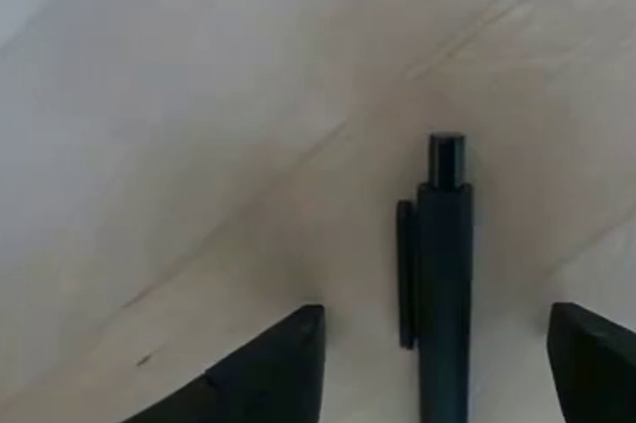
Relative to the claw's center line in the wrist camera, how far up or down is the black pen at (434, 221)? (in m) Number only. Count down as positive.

-0.024

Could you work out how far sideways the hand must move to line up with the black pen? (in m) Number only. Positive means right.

-0.001

